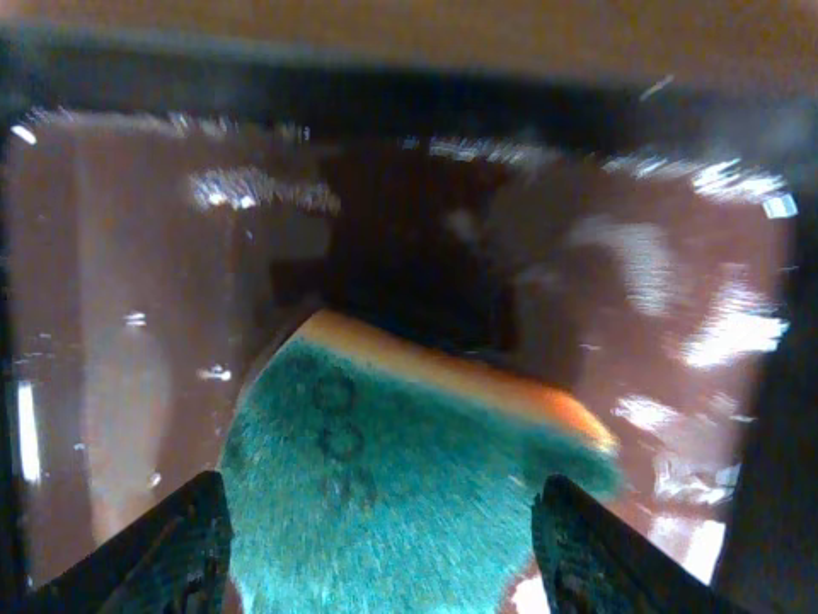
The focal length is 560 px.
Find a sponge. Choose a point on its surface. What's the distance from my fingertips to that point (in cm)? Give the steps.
Where the fingertips would meet: pixel (376, 504), depth ≈ 9.5 cm
Sponge: pixel (396, 449), depth ≈ 9.6 cm
Forward = object depth − fingertip depth = 9.6 − 9.5 = 0.1 cm
Right of the fingertips ≈ 0.3 cm
Down from the fingertips ≈ -0.9 cm
Total distance = √(forward² + right² + down²) = √(0.1² + 0.3² + (-0.9)²) = 1.0 cm
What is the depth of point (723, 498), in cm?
13.1
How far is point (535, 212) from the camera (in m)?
0.115
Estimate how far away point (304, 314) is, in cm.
12.0
